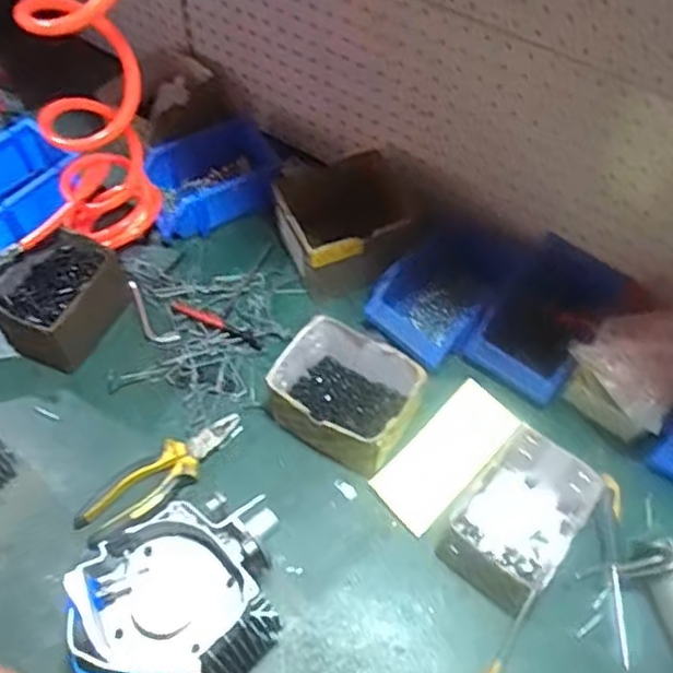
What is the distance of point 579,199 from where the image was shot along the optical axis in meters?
0.82

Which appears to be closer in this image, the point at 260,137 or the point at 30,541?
the point at 30,541

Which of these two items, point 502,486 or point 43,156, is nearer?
point 502,486

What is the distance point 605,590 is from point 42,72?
107.7cm

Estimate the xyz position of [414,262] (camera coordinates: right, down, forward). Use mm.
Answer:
(97, -91, 875)

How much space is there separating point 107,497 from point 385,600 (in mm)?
316

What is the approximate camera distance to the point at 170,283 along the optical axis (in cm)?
92.4

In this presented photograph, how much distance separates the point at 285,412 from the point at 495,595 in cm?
28.9

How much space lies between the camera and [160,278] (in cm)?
93.9

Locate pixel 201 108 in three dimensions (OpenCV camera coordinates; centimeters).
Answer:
(-19.9, -33.6, 104.1)

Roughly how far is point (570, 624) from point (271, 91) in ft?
2.54

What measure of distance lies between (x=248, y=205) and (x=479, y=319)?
35.9 centimetres

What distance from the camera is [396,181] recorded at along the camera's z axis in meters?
0.95

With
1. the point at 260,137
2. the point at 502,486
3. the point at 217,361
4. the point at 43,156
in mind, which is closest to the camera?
the point at 502,486

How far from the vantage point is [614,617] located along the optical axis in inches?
27.97

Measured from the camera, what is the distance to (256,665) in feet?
2.26

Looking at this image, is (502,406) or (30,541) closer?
(30,541)

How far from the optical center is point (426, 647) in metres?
0.70

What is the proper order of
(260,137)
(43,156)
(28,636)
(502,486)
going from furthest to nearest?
(260,137) → (43,156) → (502,486) → (28,636)

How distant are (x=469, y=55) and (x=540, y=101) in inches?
3.63

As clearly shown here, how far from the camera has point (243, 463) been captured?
2.622 ft

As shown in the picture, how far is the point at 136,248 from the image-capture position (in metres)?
0.96

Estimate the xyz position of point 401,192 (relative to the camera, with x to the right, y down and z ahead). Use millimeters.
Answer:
(87, -193, 947)
